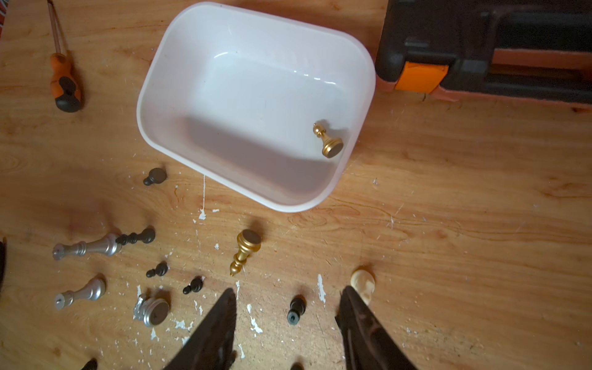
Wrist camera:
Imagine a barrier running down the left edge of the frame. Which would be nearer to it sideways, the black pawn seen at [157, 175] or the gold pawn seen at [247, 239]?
the black pawn
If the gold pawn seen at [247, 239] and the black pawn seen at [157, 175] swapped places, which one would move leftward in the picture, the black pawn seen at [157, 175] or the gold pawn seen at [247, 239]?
the gold pawn
